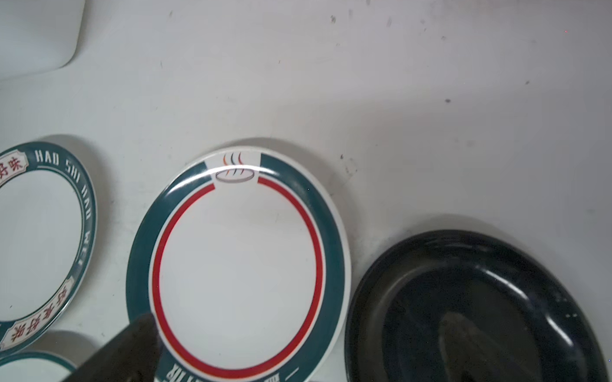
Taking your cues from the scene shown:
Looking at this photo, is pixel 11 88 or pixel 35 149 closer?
pixel 35 149

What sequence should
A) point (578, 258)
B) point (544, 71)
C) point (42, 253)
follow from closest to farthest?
point (578, 258) < point (544, 71) < point (42, 253)

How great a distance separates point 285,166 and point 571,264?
0.213m

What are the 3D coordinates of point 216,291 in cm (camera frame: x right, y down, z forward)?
(-7.4, 7.6, 24.6)

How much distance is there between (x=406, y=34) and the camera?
264mm

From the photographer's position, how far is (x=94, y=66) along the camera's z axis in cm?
31.0

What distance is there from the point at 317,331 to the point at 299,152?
13.3 cm

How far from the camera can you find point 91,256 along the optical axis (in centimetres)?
24.6

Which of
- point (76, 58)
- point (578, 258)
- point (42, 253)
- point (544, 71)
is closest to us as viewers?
point (578, 258)

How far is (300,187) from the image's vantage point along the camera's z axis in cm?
24.1

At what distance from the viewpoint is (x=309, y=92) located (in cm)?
26.7

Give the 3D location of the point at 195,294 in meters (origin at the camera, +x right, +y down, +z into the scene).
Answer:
(-0.093, 0.079, 0.248)

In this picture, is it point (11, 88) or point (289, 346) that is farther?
point (11, 88)

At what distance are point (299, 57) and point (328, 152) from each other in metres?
0.097

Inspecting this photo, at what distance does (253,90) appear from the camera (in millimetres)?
276

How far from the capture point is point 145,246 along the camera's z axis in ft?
0.808

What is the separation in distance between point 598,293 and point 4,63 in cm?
55.4

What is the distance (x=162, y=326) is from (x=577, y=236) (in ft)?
1.038

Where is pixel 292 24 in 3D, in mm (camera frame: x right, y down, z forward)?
(-14, -159, 284)

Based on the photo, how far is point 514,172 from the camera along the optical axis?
230 mm

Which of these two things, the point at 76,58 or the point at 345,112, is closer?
the point at 345,112

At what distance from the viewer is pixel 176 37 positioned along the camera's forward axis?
0.301 metres

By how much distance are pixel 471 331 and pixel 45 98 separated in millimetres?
432
